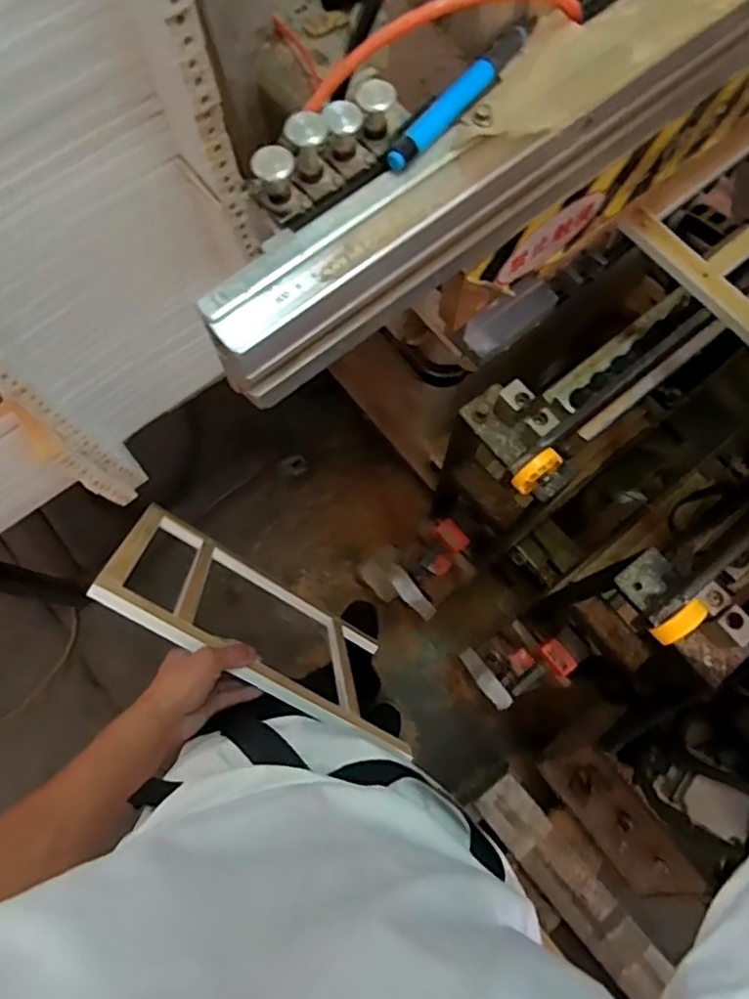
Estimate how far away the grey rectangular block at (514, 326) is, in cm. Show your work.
Edge pixels: (467, 351), (549, 285)
True size across the view ≈ 9.7 cm
Size in the image = sqrt((549 - 467)^2 + (351 - 285)^2) = 105 px
Focal length ≈ 610 px
Depth = focal length * true size / size in the image = 610 * 9.7 / 105 = 56.4 cm
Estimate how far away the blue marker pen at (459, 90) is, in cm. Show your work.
Edge pixels: (386, 166), (530, 29)
True size across the view ≈ 10.3 cm
Size in the image = sqrt((530 - 386)^2 + (166 - 29)^2) = 199 px
Depth = focal length * true size / size in the image = 610 * 10.3 / 199 = 31.6 cm
